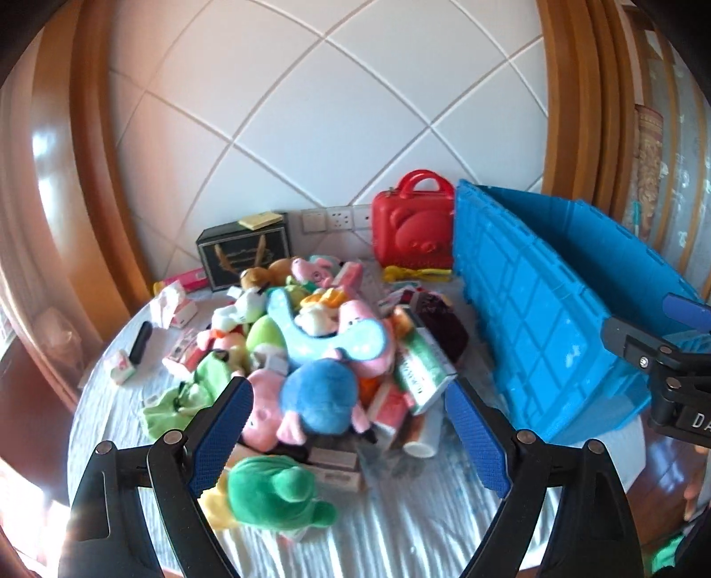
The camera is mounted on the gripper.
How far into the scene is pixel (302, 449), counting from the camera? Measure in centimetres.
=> That's 37.1 centimetres.
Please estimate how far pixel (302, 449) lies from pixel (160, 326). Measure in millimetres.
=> About 558 millimetres, straight-line.
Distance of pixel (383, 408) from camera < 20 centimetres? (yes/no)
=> No
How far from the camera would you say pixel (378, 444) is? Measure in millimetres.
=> That's 383 millimetres.
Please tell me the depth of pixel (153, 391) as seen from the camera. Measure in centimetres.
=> Around 48.4 centimetres.
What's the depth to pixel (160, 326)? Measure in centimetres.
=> Its depth is about 63.7 centimetres.
